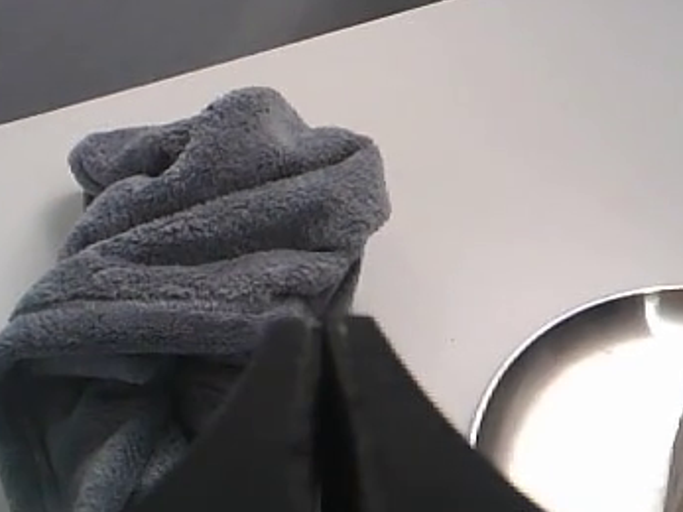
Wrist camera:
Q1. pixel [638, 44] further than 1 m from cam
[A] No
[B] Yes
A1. [A] No

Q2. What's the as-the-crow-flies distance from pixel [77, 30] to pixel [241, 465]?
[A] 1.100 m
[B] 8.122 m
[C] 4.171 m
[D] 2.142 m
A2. [A] 1.100 m

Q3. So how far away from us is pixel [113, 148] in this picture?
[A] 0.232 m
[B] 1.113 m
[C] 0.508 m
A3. [C] 0.508 m

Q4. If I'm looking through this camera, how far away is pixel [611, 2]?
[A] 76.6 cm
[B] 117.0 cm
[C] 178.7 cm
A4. [A] 76.6 cm

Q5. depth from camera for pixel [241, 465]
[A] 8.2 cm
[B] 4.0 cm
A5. [A] 8.2 cm

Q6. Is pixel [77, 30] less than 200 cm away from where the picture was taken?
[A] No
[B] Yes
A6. [B] Yes

